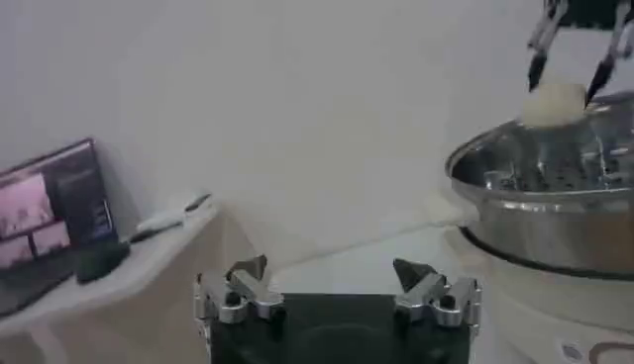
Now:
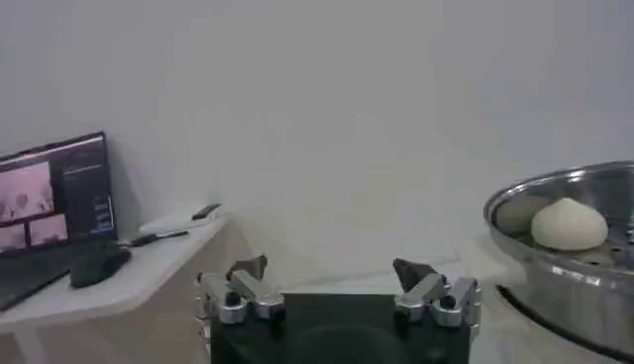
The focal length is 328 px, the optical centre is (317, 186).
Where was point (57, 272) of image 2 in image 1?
[62, 274]
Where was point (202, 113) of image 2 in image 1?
[183, 108]
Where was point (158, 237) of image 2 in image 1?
[154, 231]
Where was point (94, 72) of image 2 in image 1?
[73, 80]
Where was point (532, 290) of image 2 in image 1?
[487, 226]
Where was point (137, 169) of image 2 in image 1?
[128, 170]
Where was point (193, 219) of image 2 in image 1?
[186, 210]
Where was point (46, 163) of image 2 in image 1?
[39, 176]
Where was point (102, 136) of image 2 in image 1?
[90, 142]
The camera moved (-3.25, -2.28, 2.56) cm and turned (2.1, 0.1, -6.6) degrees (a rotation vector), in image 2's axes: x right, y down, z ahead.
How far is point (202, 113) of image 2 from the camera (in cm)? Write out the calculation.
Match in image 1: (183, 108)
Lens distortion: small
Corrected for the turn = (183, 108) rotated by (-2.1, -0.1, 6.6) degrees = (193, 106)
Shift in x = 193 − 202 = -9 px, too small to triangulate
Estimated depth ≈ 72.0 cm
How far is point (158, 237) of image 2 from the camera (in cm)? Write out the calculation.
Match in image 1: (154, 231)
Lens distortion: small
Corrected for the turn = (154, 231) rotated by (-2.1, -0.1, 6.6) degrees = (148, 224)
Shift in y = 224 − 237 = -13 px
Pixels from centre = 224 − 186 = 38 px
Depth = (focal length × move down − pixels from centre × move ahead) / shift = (328 × (-2.28) − 38 × 2.56) / (-13) = (-747.84 − 97.28) / (-13) = -845.12 / (-13) = 65.0 cm
